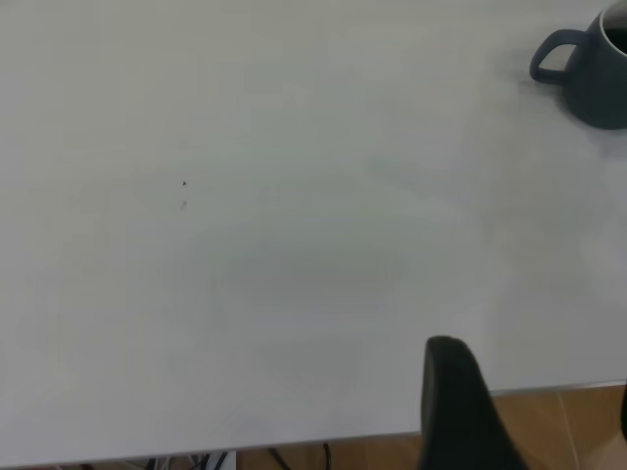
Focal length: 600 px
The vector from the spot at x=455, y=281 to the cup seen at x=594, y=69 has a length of 21.8 centimeters.
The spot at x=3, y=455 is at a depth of 45.3 centimeters.
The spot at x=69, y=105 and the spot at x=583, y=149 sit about 48.8 centimeters from each other.
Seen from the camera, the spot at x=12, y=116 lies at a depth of 58.8 centimeters.
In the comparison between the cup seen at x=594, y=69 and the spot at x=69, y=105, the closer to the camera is the cup seen at x=594, y=69.
